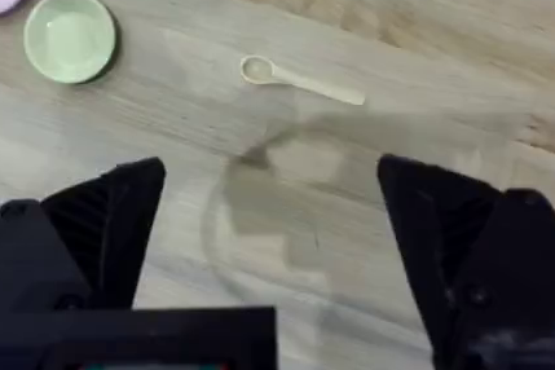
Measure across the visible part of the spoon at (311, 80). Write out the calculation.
True size ≈ 10.1 cm
Opposite edges: (241, 66), (356, 90)
Apparent size = √((356 − 241)² + (90 − 66)²) = 117 px
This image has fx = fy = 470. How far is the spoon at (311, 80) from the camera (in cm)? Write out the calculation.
Depth = focal length × true size ÷ apparent size = 470 × 10.1 ÷ 117 = 40.6 cm
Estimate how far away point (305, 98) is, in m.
0.408
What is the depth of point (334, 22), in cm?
40.8
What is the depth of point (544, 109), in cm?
40.1
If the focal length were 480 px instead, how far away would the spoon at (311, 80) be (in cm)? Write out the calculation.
Depth = focal length × true size ÷ apparent size = 480 × 10.1 ÷ 117 = 41.4 cm
